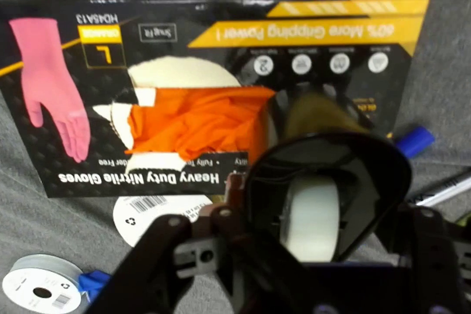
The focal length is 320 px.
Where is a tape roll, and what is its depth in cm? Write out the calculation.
Position in the image: (40, 281)
Edge pixels: (2, 283), (77, 284)
Apparent size = √((77 − 2)² + (284 − 283)²) = 75 px
Real size ≈ 8.0 cm
Distance from the camera = focal length × real size / apparent size = 320 × 8.0 / 75 = 34.1 cm
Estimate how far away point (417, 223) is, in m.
0.12
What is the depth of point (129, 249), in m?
0.35
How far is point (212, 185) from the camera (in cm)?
23.3
